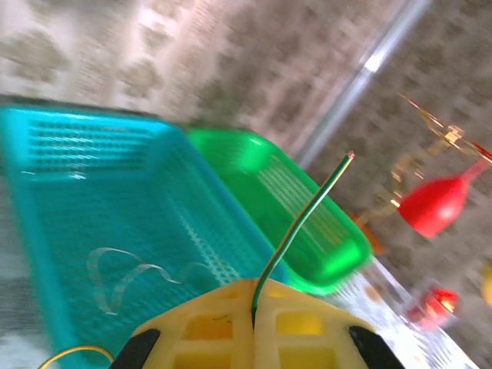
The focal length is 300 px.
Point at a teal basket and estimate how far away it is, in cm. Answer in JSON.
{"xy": [134, 230], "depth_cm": 44.5}
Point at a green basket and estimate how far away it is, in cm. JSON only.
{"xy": [272, 188], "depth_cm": 70.5}
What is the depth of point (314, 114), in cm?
84.5
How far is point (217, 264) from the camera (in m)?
0.44
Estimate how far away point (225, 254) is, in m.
0.44
